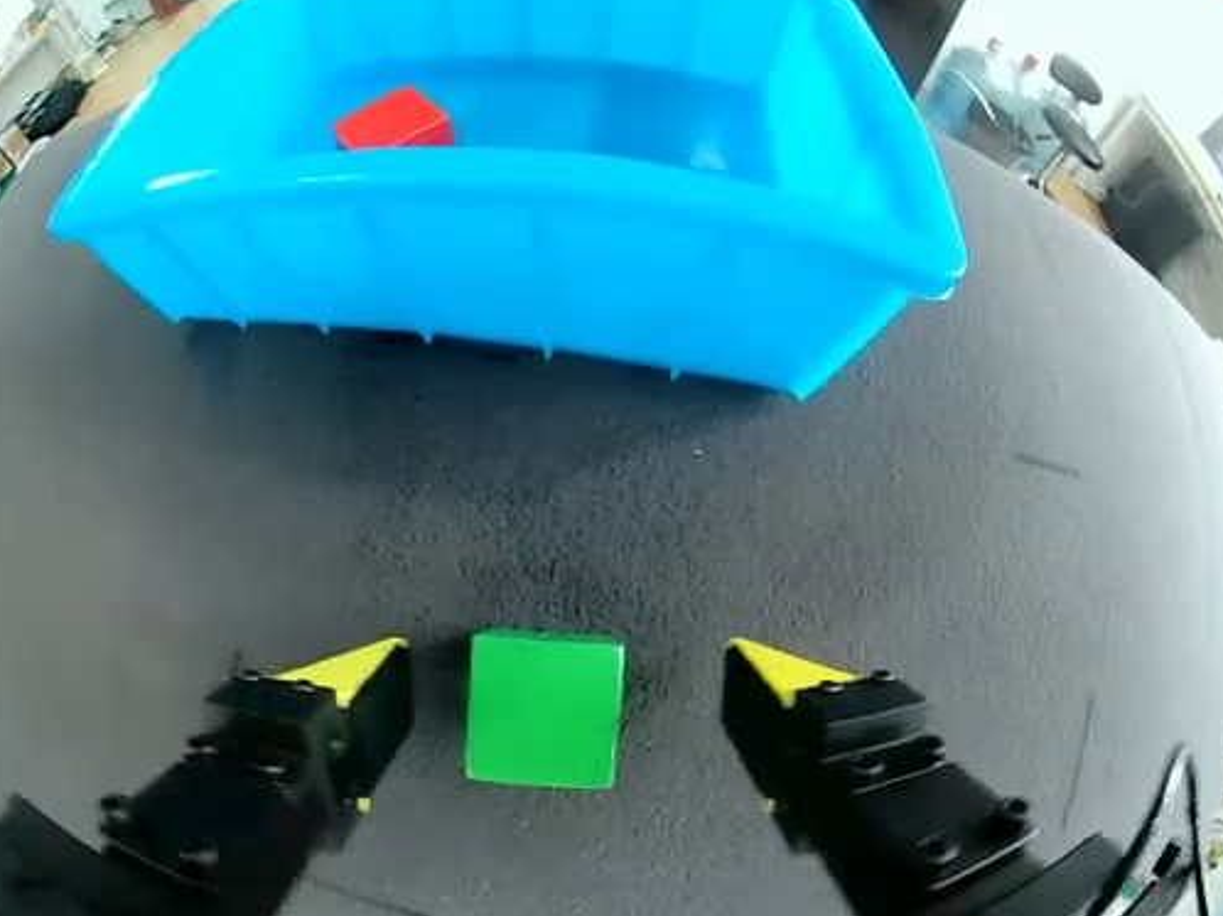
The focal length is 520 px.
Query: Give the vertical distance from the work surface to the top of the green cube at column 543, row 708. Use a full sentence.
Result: Measured up from the work surface, the highest point of the green cube at column 543, row 708 is at 1.2 in.
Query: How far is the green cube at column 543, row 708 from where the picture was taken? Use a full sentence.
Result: The range from the camera to the green cube at column 543, row 708 is 3.6 in.
